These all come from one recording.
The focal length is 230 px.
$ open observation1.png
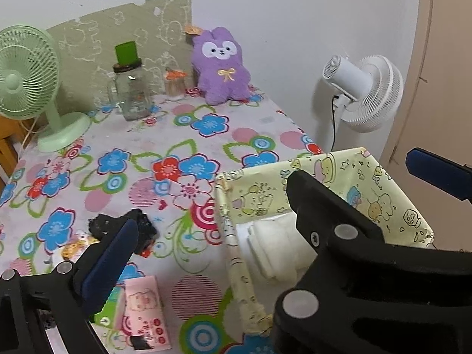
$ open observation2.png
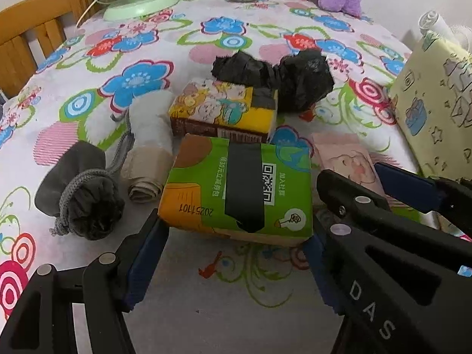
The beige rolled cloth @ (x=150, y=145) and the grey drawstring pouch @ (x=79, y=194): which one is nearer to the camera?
The grey drawstring pouch
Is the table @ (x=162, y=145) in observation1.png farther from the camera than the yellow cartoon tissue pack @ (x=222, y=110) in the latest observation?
Yes
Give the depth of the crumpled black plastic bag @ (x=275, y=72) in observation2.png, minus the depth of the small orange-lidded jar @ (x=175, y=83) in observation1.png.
-15 inches
